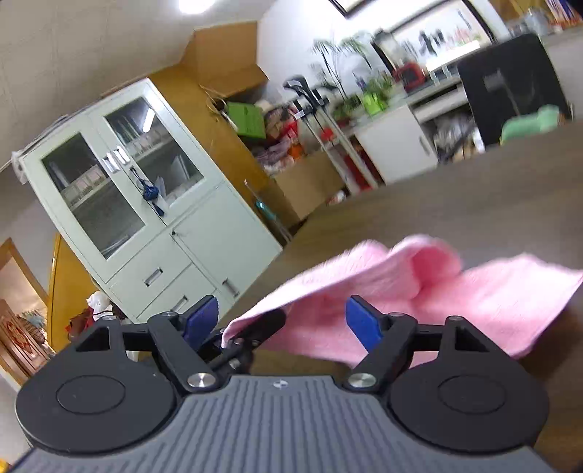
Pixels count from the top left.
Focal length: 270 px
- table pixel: (474, 204)
